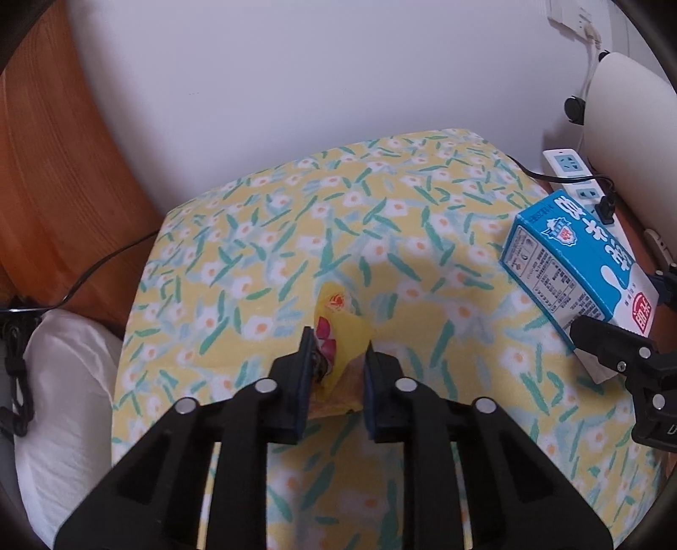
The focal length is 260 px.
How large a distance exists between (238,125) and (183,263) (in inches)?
6.51

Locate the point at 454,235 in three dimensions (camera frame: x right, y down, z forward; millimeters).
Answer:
(82, -27, 162)

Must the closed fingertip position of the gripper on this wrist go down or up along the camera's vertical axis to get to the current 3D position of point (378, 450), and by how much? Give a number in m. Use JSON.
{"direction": "down", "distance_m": 0.044}

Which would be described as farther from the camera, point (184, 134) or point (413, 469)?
point (184, 134)

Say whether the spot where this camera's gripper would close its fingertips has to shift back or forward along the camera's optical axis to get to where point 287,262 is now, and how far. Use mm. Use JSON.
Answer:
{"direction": "forward", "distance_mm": 42}

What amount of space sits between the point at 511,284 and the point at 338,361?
0.375 ft

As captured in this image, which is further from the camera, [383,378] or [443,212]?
[443,212]

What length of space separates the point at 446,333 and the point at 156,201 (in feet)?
1.17

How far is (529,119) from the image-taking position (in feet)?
0.91

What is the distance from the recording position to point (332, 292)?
0.12 meters

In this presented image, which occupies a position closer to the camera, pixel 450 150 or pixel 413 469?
pixel 413 469

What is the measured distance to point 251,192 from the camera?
23.6 centimetres

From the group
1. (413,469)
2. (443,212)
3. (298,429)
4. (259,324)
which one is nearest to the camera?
(413,469)

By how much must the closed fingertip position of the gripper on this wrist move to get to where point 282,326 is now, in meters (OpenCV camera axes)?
(-0.029, -0.006, 0.014)

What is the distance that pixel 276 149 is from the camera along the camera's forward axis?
0.896ft

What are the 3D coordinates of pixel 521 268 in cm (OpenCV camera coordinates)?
(11.0, -0.4, 12.3)

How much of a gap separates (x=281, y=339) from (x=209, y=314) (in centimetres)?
5.7

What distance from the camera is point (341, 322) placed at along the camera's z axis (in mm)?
108

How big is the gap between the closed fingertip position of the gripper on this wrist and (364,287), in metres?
0.04

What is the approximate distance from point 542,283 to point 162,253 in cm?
29.4

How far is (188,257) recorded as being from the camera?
19.7 centimetres

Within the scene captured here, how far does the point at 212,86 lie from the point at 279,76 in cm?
7.3

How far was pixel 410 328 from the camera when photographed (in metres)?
0.13

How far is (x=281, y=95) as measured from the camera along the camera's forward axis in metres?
0.23

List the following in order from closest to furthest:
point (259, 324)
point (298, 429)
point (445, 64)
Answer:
point (298, 429) → point (259, 324) → point (445, 64)

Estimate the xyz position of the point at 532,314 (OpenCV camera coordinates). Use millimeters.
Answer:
(114, 22, 117)

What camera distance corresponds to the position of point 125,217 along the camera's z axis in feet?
0.70
